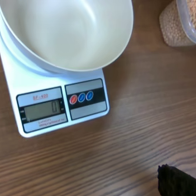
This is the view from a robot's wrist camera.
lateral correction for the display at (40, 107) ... left
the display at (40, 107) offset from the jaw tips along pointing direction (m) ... 0.175
